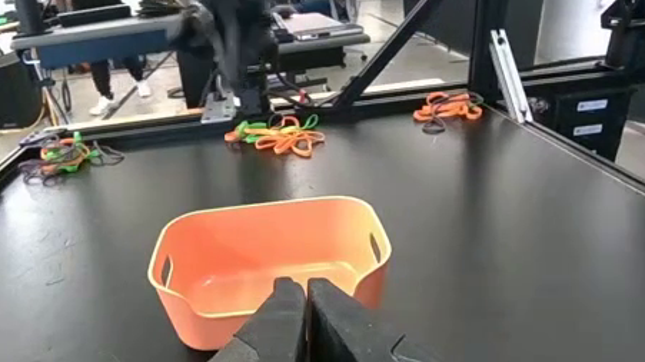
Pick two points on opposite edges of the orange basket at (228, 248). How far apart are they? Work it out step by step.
True size ≈ 15.1 cm
Edges: (158, 293), (384, 233)
Size in the image = √((384 − 158)² + (293 − 233)²) = 234 px
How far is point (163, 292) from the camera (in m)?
0.28
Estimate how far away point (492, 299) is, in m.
0.33
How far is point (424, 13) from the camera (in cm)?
66.1
